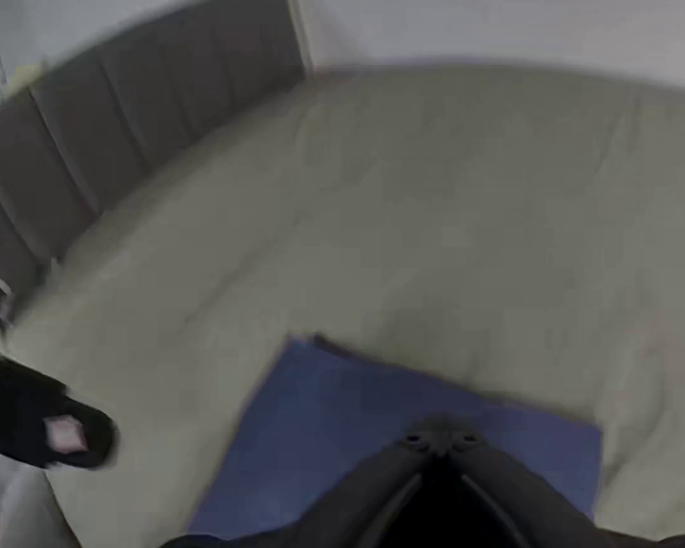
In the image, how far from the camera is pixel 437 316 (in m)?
0.268

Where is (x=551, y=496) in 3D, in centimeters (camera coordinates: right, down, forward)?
(4.1, 4.8, 5.7)

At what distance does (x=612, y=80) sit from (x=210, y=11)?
3.113ft

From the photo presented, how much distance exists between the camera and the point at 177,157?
2.229 feet

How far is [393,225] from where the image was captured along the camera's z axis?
353 millimetres

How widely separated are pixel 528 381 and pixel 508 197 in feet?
0.677

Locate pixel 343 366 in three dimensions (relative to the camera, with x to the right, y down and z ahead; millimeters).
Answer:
(-1, 65, 254)

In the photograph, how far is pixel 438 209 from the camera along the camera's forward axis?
352 mm

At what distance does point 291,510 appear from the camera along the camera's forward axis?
0.623ft

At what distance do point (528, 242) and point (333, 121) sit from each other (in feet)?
1.344

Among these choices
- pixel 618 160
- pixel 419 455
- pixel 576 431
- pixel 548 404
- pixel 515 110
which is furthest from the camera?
pixel 515 110

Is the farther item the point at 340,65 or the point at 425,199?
the point at 340,65

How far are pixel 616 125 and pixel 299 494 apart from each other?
0.589 metres

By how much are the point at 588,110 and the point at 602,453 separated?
518 millimetres

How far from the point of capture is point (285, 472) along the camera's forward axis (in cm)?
20.9

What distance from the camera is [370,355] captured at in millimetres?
262

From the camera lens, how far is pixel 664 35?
0.467 metres

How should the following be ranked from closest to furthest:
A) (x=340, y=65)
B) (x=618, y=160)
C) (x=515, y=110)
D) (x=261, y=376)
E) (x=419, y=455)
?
(x=419, y=455)
(x=261, y=376)
(x=618, y=160)
(x=515, y=110)
(x=340, y=65)

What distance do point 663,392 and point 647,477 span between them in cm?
6.3

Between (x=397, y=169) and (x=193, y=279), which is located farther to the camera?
(x=397, y=169)

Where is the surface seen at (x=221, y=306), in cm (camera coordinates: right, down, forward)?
(-11.8, 3.1, 34.3)

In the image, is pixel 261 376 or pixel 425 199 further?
pixel 425 199

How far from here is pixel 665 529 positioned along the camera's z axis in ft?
0.369
